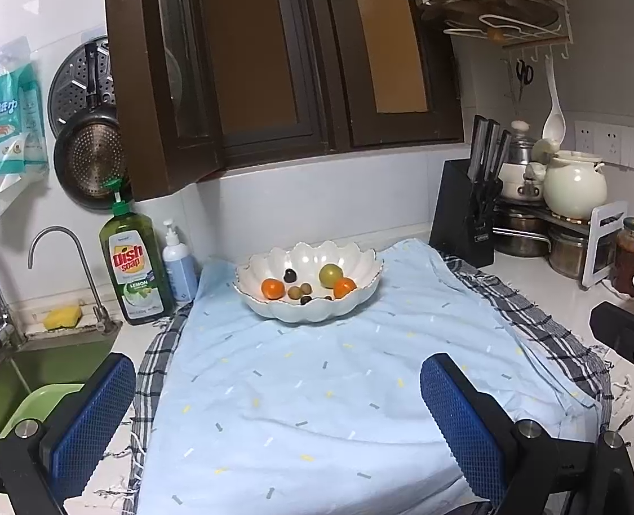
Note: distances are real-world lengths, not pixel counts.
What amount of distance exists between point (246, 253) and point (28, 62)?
0.676 meters

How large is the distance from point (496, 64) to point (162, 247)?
94.9 centimetres

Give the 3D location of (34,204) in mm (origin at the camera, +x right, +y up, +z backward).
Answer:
(-635, 122, -587)

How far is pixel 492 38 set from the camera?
1.817 ft

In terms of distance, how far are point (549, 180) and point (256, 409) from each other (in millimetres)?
683

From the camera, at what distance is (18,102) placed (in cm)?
45.4

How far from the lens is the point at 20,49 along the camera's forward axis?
0.421 meters

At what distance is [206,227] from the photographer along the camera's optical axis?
725 millimetres

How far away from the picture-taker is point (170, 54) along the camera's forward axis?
556 mm

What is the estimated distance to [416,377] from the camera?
429 mm

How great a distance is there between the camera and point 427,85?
2.708 feet

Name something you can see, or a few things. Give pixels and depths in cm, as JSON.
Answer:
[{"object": "dark fruit", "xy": [291, 275], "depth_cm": 73.8}, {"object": "white scalloped bowl", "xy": [276, 311], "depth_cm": 54.6}, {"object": "light blue cloth", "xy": [310, 409], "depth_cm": 39.7}, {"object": "green-yellow fruit", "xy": [330, 272], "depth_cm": 67.6}]

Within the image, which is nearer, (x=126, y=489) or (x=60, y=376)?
(x=126, y=489)

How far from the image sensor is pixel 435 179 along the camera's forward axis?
2.752 ft

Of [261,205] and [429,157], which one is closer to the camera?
[261,205]

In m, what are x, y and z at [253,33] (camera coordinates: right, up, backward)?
(-0.147, 0.574, -0.741)

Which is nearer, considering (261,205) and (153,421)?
(153,421)

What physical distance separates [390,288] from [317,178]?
288mm
